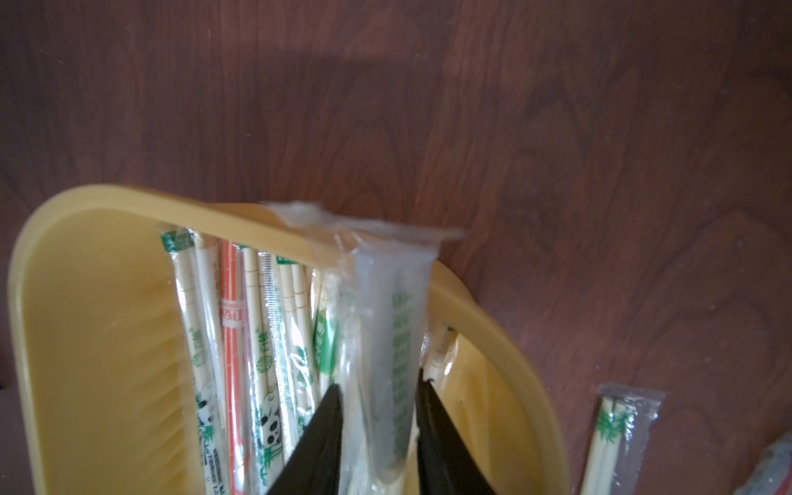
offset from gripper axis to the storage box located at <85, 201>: 8.0 centimetres to the left, 6.5 centimetres up.
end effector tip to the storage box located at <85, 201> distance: 10.3 centimetres.
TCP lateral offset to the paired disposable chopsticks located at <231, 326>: 6.8 centimetres to the left.
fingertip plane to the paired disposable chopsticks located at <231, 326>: 3.0 centimetres.
